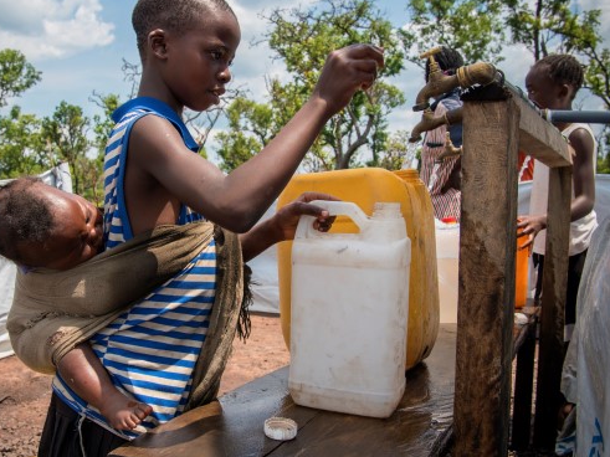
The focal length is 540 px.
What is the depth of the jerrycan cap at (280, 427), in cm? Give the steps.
Edge pixels: (263, 429), (298, 429)
Physical size ≈ 7.0 cm
Size in the image = 298 - 263 = 35 px
Depth = focal length · physical size / size in the image = 540 · 7.0 / 35 = 108.0 cm
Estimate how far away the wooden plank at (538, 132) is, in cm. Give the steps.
Edge pixels: (513, 96), (572, 162)
Physical size ≈ 25.4 cm
Size in the image = √((572 - 513)² + (162 - 96)²) = 89 px
Depth = focal length · physical size / size in the image = 540 · 25.4 / 89 = 154.1 cm
